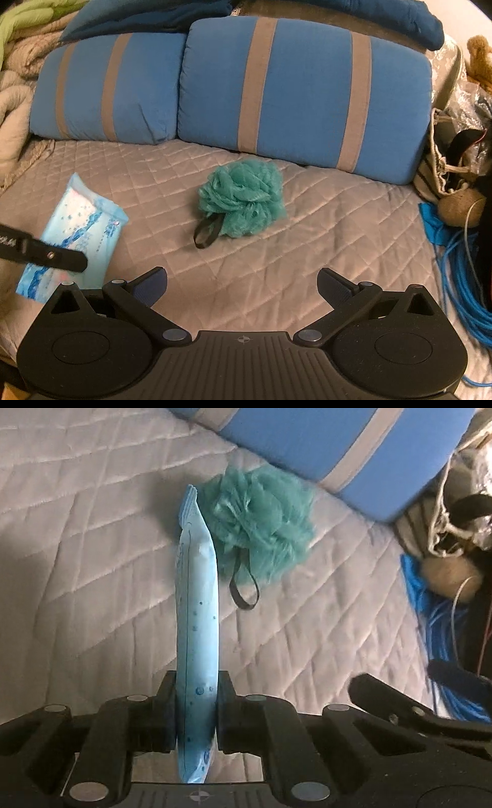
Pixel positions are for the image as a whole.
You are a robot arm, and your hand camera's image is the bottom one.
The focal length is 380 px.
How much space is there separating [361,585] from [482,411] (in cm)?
54.6

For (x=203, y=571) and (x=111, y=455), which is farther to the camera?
(x=111, y=455)

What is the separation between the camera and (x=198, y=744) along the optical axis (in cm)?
10.9

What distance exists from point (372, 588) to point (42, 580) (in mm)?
414

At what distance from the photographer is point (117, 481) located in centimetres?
32.6

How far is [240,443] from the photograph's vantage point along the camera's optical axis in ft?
1.557

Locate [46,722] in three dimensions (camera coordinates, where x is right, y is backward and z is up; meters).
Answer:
(-0.046, -0.076, -0.028)

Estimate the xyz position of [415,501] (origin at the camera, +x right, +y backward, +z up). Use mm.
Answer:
(308, -604, 184)

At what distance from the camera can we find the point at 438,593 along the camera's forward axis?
0.583 m

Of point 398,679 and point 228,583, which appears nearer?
point 228,583

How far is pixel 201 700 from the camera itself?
0.357ft

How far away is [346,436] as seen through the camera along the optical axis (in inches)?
18.88

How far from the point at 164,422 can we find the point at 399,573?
1.416 feet

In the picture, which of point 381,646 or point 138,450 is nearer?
point 138,450

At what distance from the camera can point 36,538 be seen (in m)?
0.243

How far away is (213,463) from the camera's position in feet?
1.404

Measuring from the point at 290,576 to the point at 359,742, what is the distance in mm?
339
